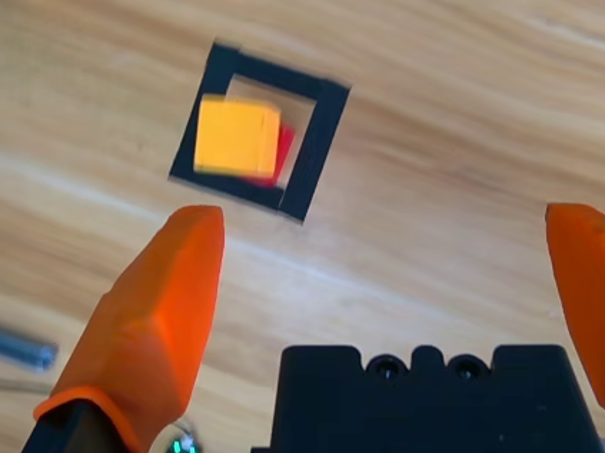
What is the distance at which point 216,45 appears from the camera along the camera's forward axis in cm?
39.7

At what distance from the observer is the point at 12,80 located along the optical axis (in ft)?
1.368

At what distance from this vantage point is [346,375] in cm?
8.0

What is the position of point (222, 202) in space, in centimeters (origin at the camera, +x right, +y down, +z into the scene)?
(-5.6, -1.8, 40.6)

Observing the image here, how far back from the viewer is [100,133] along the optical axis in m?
0.412

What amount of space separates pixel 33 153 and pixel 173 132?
103 millimetres

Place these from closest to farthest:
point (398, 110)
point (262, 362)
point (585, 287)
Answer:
point (585, 287) → point (398, 110) → point (262, 362)

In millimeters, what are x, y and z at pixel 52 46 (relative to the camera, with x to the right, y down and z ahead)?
(-178, -129, 411)

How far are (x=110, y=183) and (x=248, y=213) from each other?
0.331 ft

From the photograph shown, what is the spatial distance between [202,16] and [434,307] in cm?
26.3

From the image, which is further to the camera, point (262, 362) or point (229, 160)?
point (262, 362)

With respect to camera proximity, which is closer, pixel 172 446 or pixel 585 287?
pixel 585 287

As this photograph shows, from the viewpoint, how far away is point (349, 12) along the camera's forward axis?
0.383m

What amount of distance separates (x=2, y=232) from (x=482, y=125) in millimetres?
352

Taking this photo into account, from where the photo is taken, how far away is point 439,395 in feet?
0.248

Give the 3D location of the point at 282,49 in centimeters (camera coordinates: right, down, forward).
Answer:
(-1.4, -12.5, 39.1)

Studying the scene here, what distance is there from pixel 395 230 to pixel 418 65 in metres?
0.117

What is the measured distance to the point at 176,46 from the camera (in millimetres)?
400

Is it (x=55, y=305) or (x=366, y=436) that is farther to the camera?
(x=55, y=305)

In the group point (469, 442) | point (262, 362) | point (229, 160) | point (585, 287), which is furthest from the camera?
point (262, 362)

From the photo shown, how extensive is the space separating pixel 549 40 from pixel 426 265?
0.179 meters

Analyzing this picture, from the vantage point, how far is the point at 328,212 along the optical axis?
1.302 feet

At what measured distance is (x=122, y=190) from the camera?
0.414m
